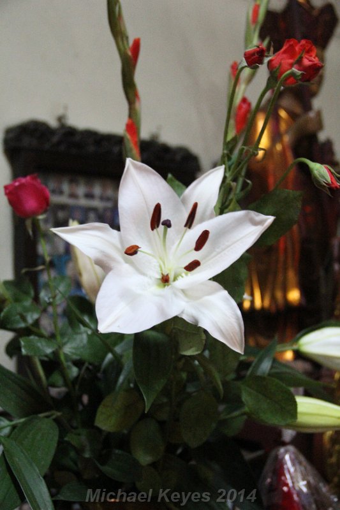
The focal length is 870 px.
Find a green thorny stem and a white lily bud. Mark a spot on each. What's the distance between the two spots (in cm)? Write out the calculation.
Green thorny stem: at (55, 318), depth ≈ 78.5 cm
White lily bud: at (87, 271), depth ≈ 79.2 cm
Gap in the image plane ≈ 5.1 cm
Depth gap = 79.2 - 78.5 = 0.7 cm
Total distance = √(gap in the image plane² + depth gap²) = √(5.1² + 0.7²) = 5.1 cm
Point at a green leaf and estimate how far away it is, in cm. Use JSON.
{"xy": [152, 363], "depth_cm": 67.5}
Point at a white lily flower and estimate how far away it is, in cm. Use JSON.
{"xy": [167, 254], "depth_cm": 71.7}
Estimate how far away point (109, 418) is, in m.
0.72
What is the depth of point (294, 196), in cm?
72.5
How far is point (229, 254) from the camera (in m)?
0.68
